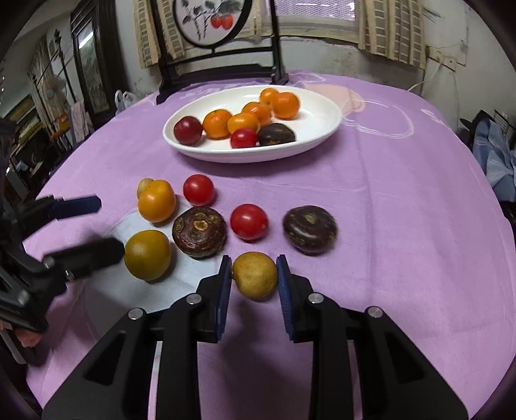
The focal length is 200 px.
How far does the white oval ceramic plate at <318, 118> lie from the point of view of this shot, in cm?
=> Looks like 27 cm.
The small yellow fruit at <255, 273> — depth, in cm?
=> I'd say 11 cm.
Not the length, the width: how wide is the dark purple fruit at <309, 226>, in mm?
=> 38 mm
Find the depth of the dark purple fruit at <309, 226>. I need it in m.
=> I'd say 0.14 m.
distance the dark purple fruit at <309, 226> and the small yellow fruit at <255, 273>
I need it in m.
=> Estimated: 0.05 m.
